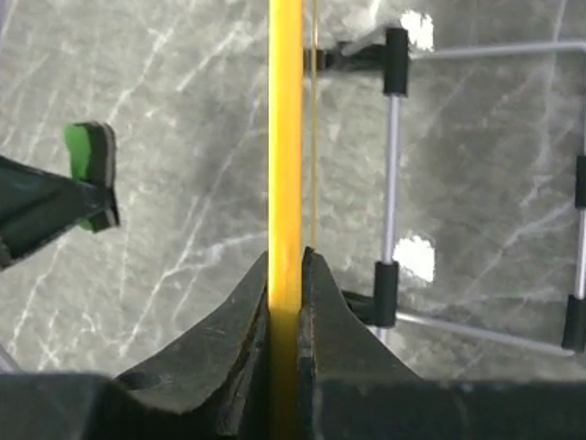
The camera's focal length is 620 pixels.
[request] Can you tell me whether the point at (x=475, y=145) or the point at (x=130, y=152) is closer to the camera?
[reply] the point at (x=475, y=145)
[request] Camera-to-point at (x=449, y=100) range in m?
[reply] roughly 0.331 meters
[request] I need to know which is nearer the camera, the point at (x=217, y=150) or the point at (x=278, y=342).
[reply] the point at (x=278, y=342)
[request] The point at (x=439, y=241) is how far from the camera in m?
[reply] roughly 0.343 meters
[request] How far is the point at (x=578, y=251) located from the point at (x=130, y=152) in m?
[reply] roughly 0.369 meters
